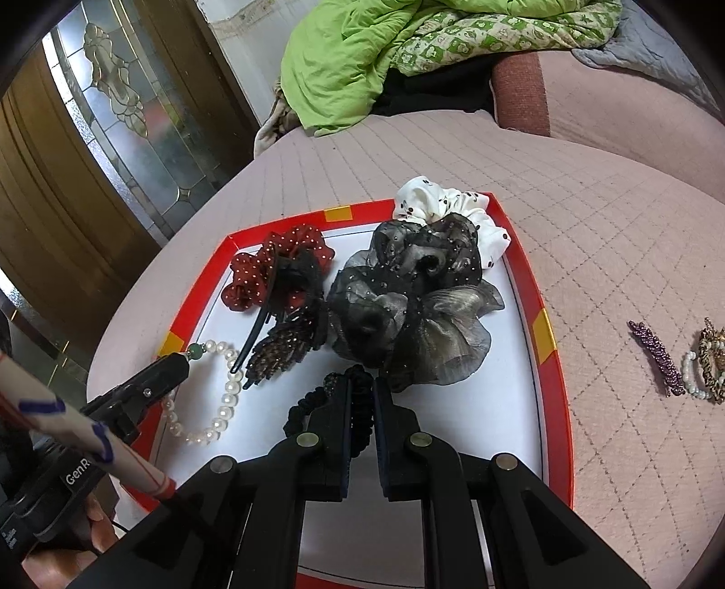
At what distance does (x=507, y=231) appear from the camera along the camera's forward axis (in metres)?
0.166

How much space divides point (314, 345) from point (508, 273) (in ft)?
0.447

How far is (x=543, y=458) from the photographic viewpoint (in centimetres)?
9.7

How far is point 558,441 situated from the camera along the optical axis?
0.286 ft

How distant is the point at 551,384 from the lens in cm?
10.4

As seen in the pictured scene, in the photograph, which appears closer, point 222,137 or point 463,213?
point 463,213

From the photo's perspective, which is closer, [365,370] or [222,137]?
[365,370]

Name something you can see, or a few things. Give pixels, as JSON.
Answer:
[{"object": "pearl bracelet", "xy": [227, 398]}, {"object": "purple clip", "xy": [657, 359]}]

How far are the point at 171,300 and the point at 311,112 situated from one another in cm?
45.7

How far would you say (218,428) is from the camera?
0.154m

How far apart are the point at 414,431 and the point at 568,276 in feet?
0.565

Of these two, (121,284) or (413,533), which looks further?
(121,284)

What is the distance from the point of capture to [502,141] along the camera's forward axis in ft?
1.071

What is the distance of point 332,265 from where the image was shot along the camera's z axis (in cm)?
21.8

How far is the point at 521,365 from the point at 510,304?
4.2 centimetres

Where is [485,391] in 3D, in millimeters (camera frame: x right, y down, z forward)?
(66, 40, 129)

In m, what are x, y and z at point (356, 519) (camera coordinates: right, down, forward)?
(-0.001, 0.100, 0.107)

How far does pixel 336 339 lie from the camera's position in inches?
5.80
